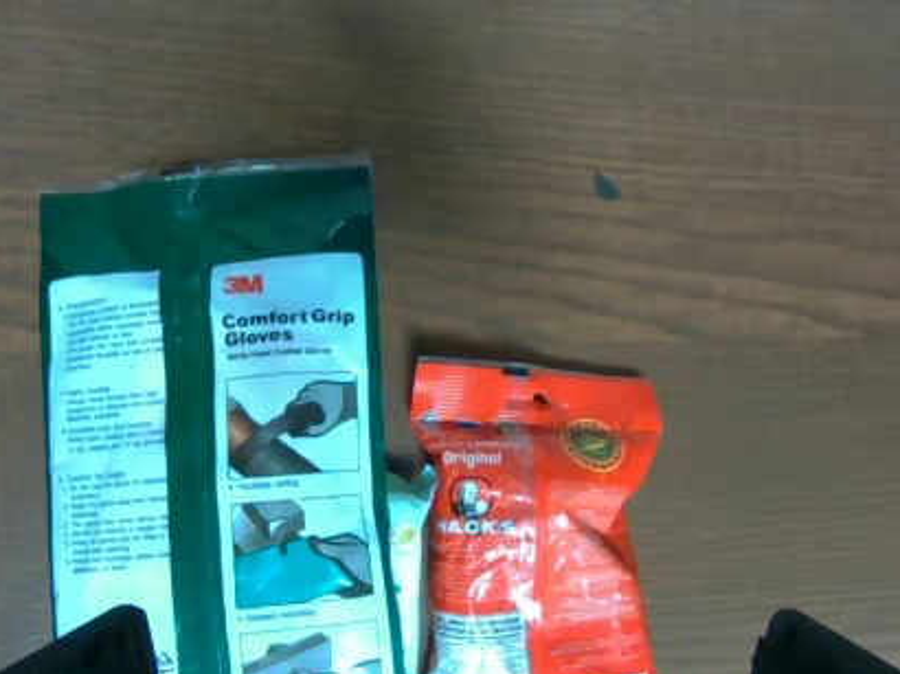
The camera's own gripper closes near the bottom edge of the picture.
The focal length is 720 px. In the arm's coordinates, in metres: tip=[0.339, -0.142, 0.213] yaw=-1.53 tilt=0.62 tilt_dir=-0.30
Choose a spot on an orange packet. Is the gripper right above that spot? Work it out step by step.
Orange packet: at (541, 437)
Going straight down, the gripper lands at: (340, 542)
Gap right in the image ≈ 0.086 m
Gap up in the image ≈ 0.043 m
Image right, in the arm's axes = (cos(yaw), sin(yaw)) = (cos(-1.53), sin(-1.53)) = (0.041, -0.999)
Image up, in the arm's axes = (-sin(yaw), cos(yaw)) = (0.999, 0.041)
Move = gap right * image right + gap up * image up = 0.086 * (0.041, -0.999) + 0.043 * (0.999, 0.041) = (0.046, -0.084) m
Target = tip + move = (0.339, -0.142) + (0.046, -0.084) = (0.385, -0.226) m
Length of the move = sqrt(0.046^2 + (-0.084)^2) = 0.096 m
Lined up (within 0.02 m)? 0.096 >= 0.02, so no
